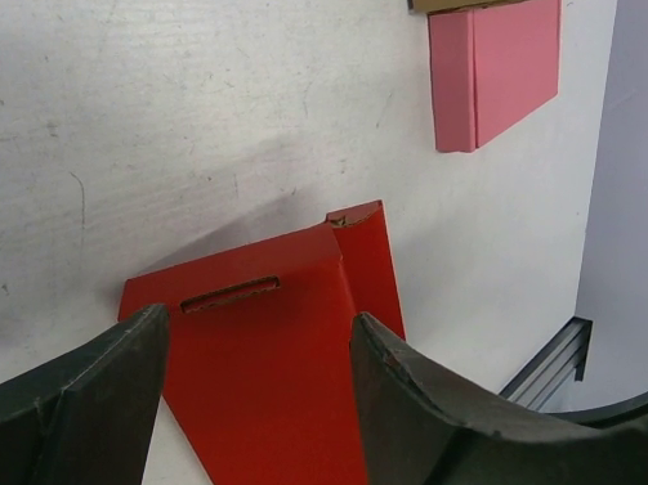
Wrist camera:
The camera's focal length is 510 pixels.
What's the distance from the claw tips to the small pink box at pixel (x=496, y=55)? 9.6 inches
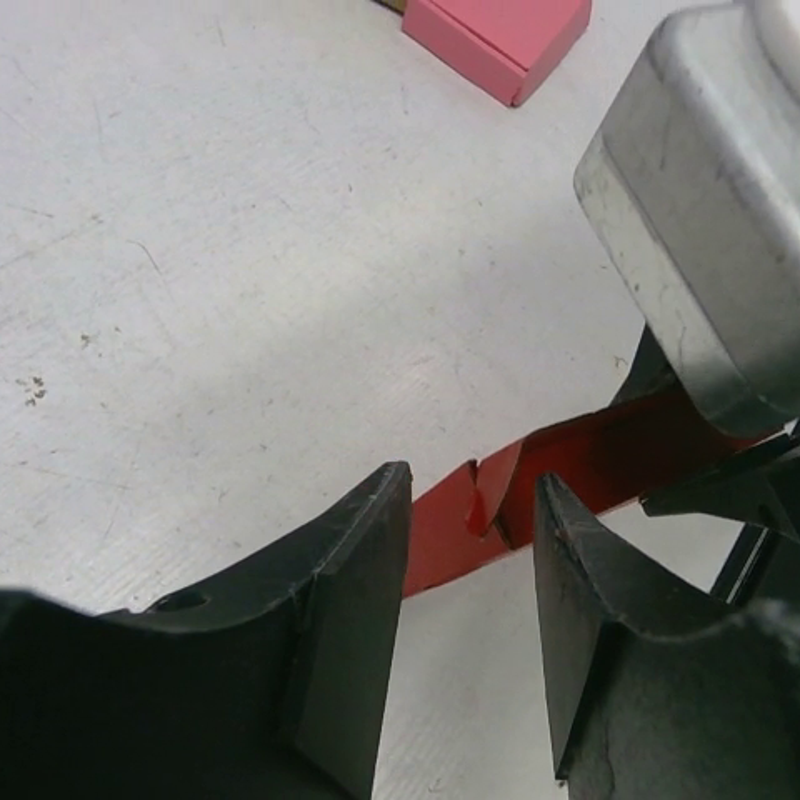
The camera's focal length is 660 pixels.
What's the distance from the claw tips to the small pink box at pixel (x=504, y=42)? 13.1 inches
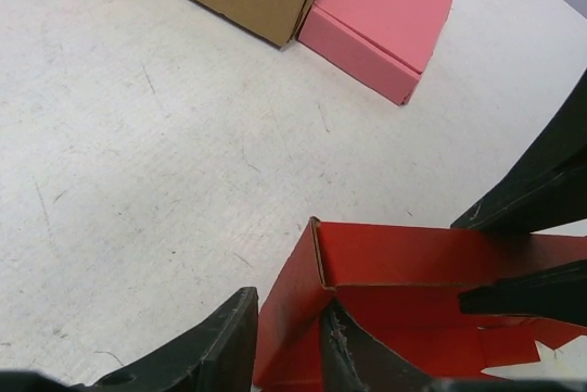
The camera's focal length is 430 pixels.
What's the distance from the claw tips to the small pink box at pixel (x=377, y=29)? 7.9 inches
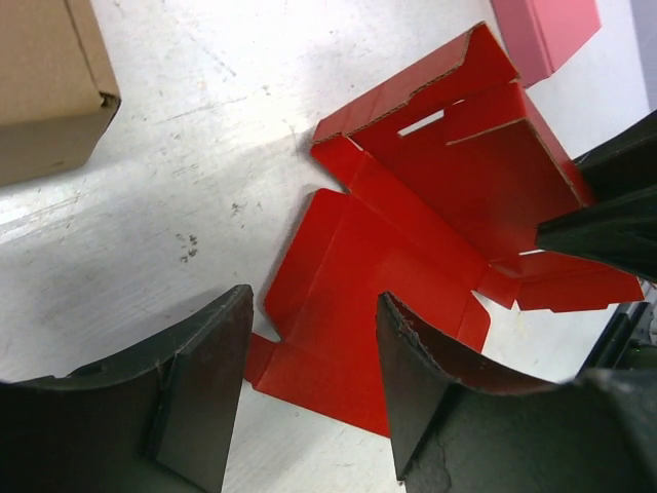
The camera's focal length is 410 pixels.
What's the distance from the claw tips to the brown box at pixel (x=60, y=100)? 3.8 inches
